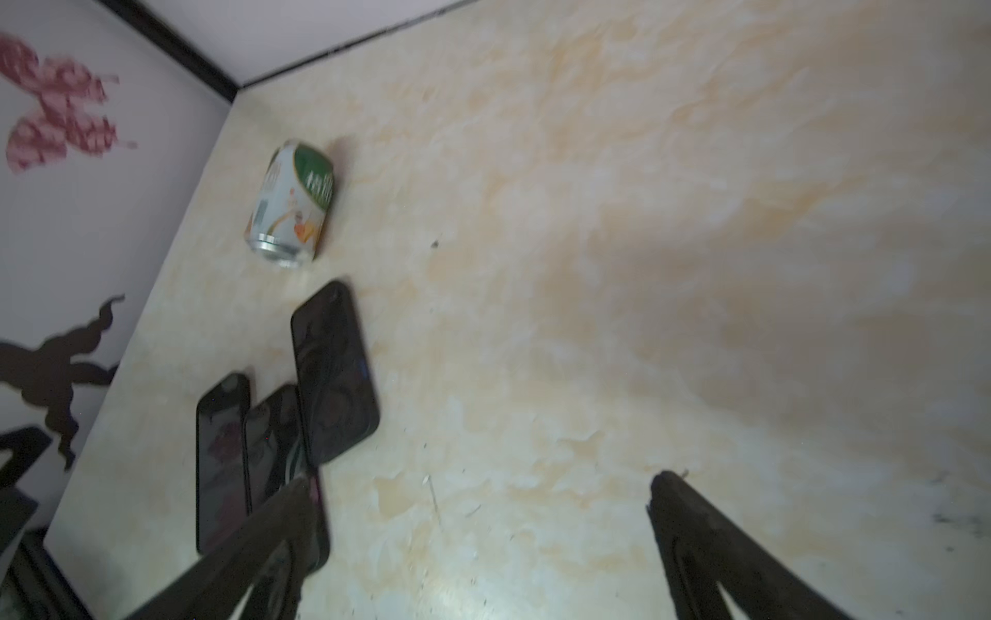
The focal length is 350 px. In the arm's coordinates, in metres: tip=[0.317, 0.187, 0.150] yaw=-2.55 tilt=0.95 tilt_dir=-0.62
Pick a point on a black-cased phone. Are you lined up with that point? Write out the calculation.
Black-cased phone: at (276, 461)
Where the gripper would land if it went straight down: (579, 468)
Offset right in the picture ≈ -0.266 m
Offset up in the picture ≈ 0.002 m
Picture right, in the arm's axes = (cos(yaw), sin(yaw)) = (cos(-2.55), sin(-2.55)) = (-0.830, -0.558)
Picture up, in the arm's axes = (-sin(yaw), cos(yaw)) = (0.558, -0.830)
Move = offset right × picture right + offset up × picture up = -0.266 × (-0.830, -0.558) + 0.002 × (0.558, -0.830) = (0.222, 0.147) m
Target = tip + move = (0.317, 0.187) + (0.222, 0.147) = (0.539, 0.334) m
Distance to move = √(0.222² + 0.147²) = 0.266 m
Lined up (within 0.02 m)? 0.266 ≥ 0.02, so no
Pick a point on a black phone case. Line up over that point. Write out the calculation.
Black phone case: at (242, 392)
Where the gripper would land if it went straight down: (579, 468)
Offset right in the picture ≈ -0.339 m
Offset up in the picture ≈ 0.063 m
Picture right, in the arm's axes = (cos(yaw), sin(yaw)) = (cos(-2.55), sin(-2.55)) = (-0.830, -0.558)
Picture up, in the arm's axes = (-sin(yaw), cos(yaw)) = (0.558, -0.830)
Move = offset right × picture right + offset up × picture up = -0.339 × (-0.830, -0.558) + 0.063 × (0.558, -0.830) = (0.317, 0.137) m
Target = tip + move = (0.317, 0.187) + (0.317, 0.137) = (0.634, 0.324) m
Distance to move = √(0.317² + 0.137²) = 0.345 m
Already lined up (within 0.02 m)? 0.345 ≥ 0.02, so no
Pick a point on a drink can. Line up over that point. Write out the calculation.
Drink can: at (284, 229)
Where the gripper would land if it went straight down: (579, 468)
Offset right in the picture ≈ -0.257 m
Offset up in the picture ≈ 0.200 m
Picture right, in the arm's axes = (cos(yaw), sin(yaw)) = (cos(-2.55), sin(-2.55)) = (-0.830, -0.558)
Picture up, in the arm's axes = (-sin(yaw), cos(yaw)) = (0.558, -0.830)
Move = offset right × picture right + offset up × picture up = -0.257 × (-0.830, -0.558) + 0.200 × (0.558, -0.830) = (0.325, -0.023) m
Target = tip + move = (0.317, 0.187) + (0.325, -0.023) = (0.642, 0.164) m
Distance to move = √(0.325² + (-0.023)²) = 0.326 m
Already lined up (within 0.02 m)? 0.326 ≥ 0.02, so no
